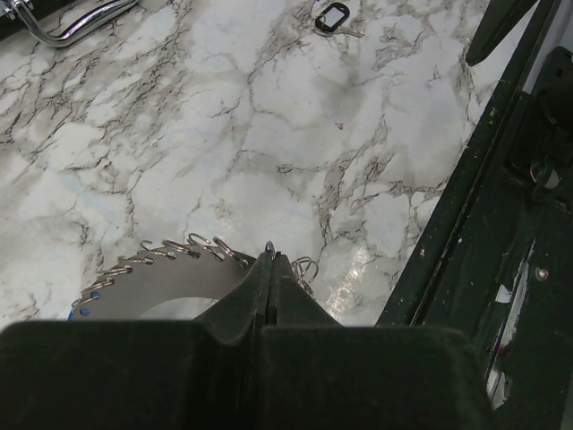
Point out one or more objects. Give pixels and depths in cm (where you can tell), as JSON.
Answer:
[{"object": "small silver metal key", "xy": [333, 18], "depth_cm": 35.3}, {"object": "large flat silver metal keyring", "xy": [161, 273]}]

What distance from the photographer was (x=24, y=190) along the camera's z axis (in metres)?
0.24

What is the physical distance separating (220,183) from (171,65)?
117mm

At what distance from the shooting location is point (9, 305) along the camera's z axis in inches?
8.40

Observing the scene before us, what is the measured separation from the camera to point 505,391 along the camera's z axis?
25.4cm

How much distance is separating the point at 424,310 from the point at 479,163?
15.7cm

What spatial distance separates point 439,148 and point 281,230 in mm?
173

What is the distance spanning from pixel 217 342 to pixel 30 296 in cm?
23.6

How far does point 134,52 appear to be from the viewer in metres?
0.29

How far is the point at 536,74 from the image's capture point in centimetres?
39.0

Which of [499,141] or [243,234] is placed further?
[499,141]

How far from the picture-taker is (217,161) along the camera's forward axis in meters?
0.27

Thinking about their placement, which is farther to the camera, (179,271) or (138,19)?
(138,19)

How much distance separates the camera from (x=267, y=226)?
0.867ft

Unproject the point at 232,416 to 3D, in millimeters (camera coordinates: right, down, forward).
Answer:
(-10, 34, 60)

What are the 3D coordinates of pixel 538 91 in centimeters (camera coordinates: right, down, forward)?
(26.5, -13.5, 36.8)

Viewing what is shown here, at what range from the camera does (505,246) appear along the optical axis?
30.2 centimetres
